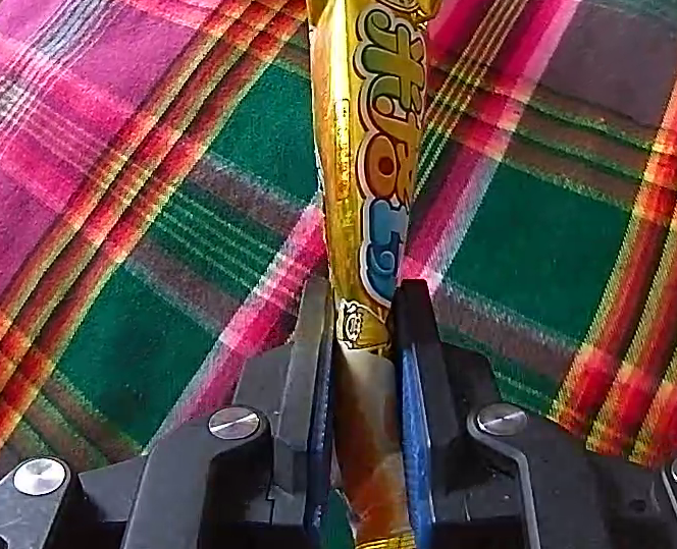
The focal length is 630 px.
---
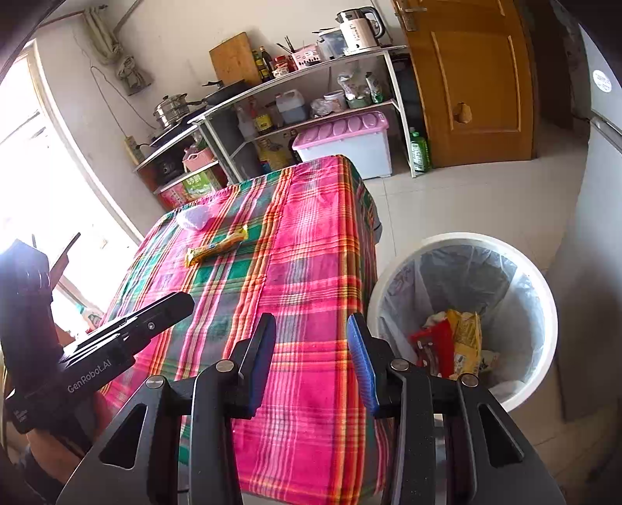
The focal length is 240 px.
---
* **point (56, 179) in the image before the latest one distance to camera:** 17.6 cm.
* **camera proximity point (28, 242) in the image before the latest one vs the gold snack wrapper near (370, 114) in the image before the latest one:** The gold snack wrapper near (370, 114) in the image before the latest one.
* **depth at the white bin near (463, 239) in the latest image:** 27.9 cm.
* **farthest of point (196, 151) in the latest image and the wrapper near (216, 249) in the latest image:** Point (196, 151) in the latest image.
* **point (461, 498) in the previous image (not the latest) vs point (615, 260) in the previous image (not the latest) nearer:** Point (461, 498) in the previous image (not the latest).
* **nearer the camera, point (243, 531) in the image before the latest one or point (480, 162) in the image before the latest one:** Point (243, 531) in the image before the latest one.
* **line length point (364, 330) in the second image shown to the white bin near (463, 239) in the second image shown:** 26.3 cm.
